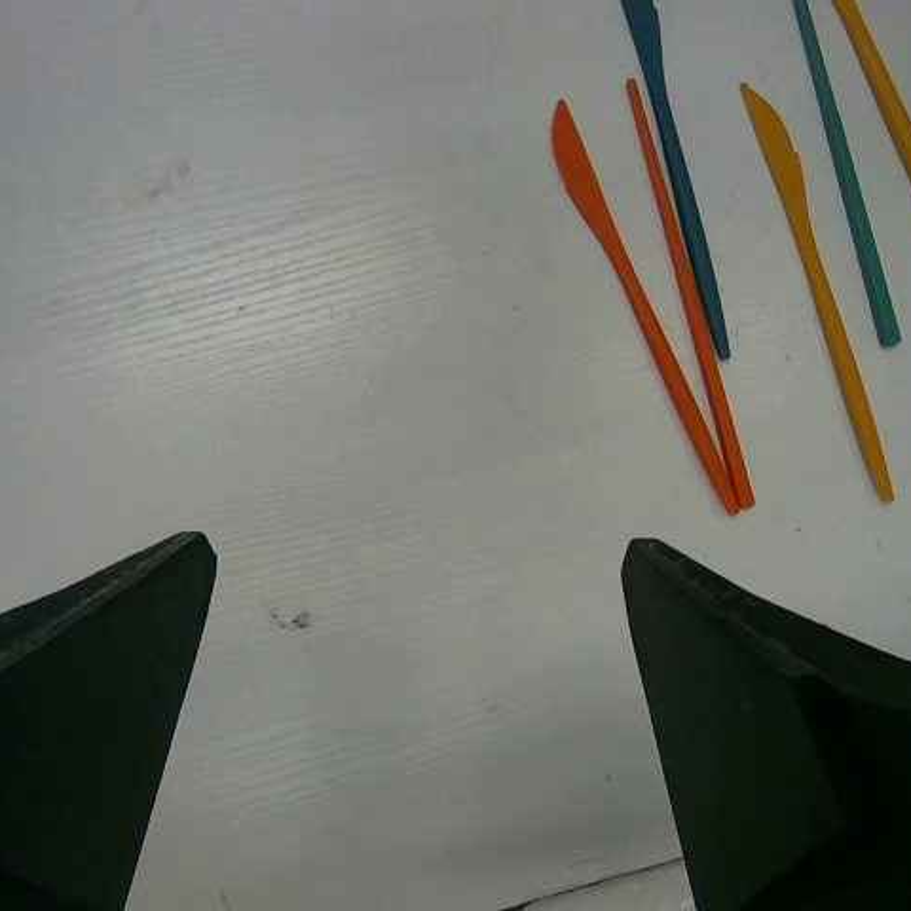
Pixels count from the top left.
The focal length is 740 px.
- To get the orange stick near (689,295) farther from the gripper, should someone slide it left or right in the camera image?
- right
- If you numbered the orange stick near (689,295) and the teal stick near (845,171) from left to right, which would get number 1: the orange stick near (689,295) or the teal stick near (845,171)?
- the orange stick
